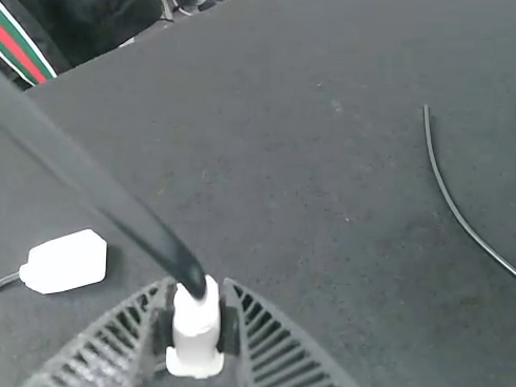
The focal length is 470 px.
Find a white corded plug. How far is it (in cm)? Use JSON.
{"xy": [197, 339], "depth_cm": 11.8}
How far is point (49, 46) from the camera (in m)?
0.622
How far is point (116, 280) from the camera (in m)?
0.294
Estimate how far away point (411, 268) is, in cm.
24.9
